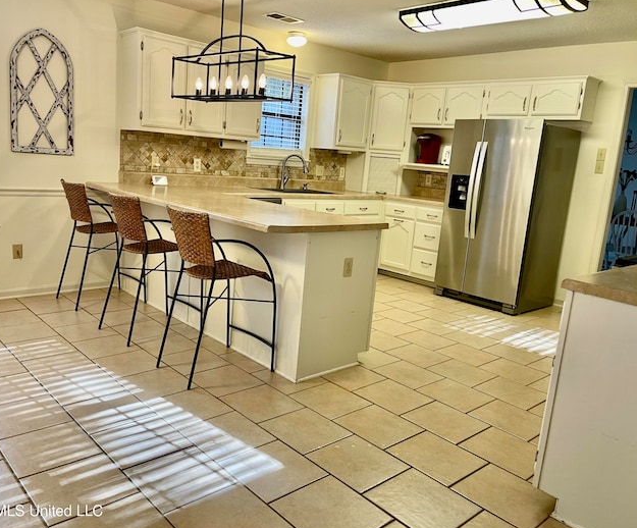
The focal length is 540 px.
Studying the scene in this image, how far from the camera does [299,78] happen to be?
566cm

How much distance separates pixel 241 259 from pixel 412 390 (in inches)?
50.7

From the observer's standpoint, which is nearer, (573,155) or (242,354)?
(242,354)

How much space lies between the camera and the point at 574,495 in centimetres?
193

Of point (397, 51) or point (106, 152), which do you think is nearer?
point (106, 152)

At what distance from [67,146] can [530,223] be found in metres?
3.84

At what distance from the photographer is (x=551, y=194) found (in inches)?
187

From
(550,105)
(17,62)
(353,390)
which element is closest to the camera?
(353,390)

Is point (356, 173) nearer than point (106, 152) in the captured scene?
No

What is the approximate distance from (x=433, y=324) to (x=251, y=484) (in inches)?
102

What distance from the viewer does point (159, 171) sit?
4.77 m

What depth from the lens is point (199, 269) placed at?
9.79ft

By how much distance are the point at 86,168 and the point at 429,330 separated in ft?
9.94

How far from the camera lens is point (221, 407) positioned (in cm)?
263

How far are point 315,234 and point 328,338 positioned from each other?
637 millimetres

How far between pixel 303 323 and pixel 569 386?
1424mm

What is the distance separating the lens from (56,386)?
2727mm

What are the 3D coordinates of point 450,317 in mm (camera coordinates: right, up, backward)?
(1120, -452, -4568)

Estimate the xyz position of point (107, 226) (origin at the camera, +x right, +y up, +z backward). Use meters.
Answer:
(-1.56, 0.28, -4.00)

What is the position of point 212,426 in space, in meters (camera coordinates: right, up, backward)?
(-0.48, -0.74, -2.45)

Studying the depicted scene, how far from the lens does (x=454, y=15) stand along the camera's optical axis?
382 centimetres

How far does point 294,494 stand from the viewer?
1995 mm

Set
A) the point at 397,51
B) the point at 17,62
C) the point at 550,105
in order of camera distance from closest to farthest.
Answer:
the point at 17,62 → the point at 550,105 → the point at 397,51
